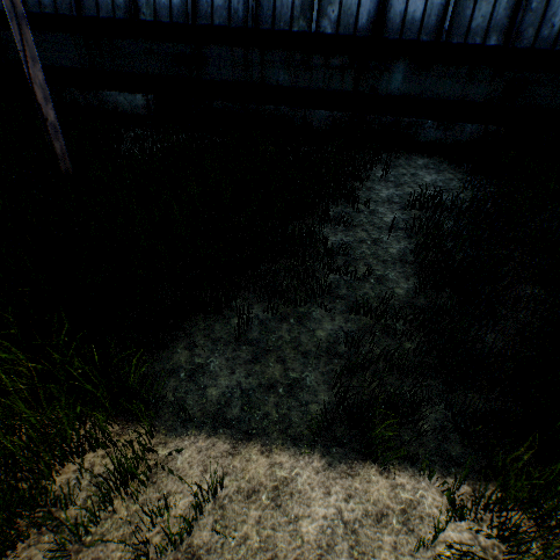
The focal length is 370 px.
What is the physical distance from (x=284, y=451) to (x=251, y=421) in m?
0.41

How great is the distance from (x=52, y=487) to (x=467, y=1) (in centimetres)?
1099

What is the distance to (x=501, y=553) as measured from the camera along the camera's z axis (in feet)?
8.67

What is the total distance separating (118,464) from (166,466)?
0.52 m

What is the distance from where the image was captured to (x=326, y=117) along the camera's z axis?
9.52m

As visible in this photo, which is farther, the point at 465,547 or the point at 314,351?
the point at 314,351

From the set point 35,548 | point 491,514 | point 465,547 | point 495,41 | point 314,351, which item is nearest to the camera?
point 35,548

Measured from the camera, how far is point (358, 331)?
396 cm

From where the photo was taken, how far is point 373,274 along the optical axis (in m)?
5.25

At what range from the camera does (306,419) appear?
3387mm

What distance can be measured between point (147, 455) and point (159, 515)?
1.77 feet

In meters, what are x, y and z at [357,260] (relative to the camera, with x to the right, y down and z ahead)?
(1.14, -0.28, 5.50)

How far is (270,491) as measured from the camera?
2.87 metres

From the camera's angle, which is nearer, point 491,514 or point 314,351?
point 491,514

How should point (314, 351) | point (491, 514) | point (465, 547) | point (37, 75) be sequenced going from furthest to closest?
point (37, 75), point (314, 351), point (491, 514), point (465, 547)

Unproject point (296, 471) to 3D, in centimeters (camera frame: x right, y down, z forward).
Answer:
(13, 158, 300)

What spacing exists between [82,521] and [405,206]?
6545mm

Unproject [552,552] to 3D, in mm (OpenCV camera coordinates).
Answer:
(1975, 1982, 2670)

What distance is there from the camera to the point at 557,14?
825 cm

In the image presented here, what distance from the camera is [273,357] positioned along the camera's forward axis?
12.9 ft

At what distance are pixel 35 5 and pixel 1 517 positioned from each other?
11571 mm

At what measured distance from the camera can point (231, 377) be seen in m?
3.70

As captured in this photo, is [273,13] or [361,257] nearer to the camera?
[361,257]
